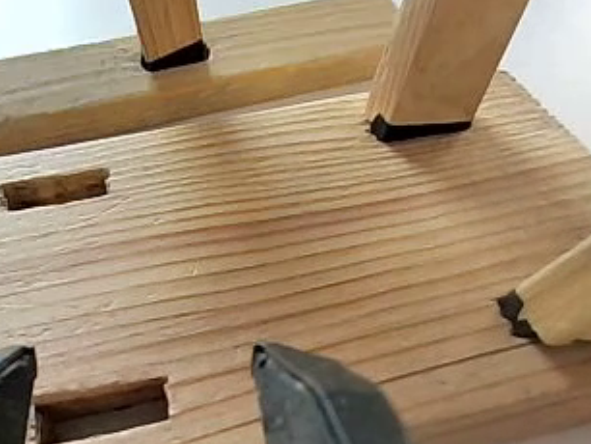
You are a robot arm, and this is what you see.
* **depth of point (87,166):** 19.2 cm
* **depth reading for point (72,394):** 13.5 cm
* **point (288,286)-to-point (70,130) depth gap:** 5.6 cm
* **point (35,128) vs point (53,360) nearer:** point (53,360)
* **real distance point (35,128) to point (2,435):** 16.9 cm
